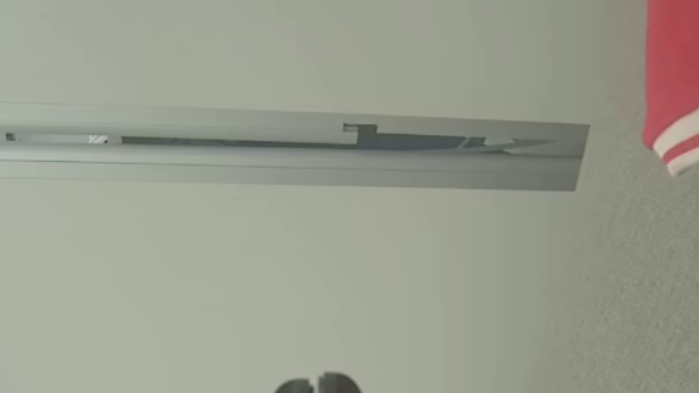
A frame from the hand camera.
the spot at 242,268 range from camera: 75 cm
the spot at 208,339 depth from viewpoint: 78 cm
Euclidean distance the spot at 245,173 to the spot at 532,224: 31 cm
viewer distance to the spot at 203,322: 77 cm
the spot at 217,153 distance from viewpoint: 73 cm
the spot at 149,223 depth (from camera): 74 cm
